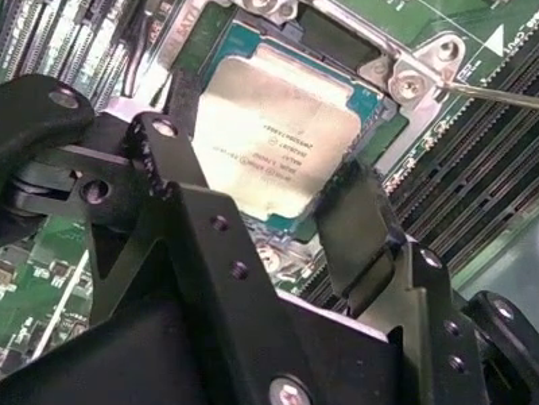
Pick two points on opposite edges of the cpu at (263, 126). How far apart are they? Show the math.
Real size ≈ 4.3 cm
Edges: (201, 95), (339, 165)
Apparent size = √((339 − 201)² + (165 − 95)²) = 155 px
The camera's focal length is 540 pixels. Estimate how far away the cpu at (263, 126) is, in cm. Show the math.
Distance from the camera = focal length × real size ÷ apparent size = 540 × 4.3 ÷ 155 = 15.0 cm
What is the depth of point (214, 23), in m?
0.138
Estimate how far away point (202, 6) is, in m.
0.136
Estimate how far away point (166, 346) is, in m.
0.070
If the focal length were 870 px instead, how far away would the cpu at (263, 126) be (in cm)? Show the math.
Distance from the camera = focal length × real size ÷ apparent size = 870 × 4.3 ÷ 155 = 24.1 cm
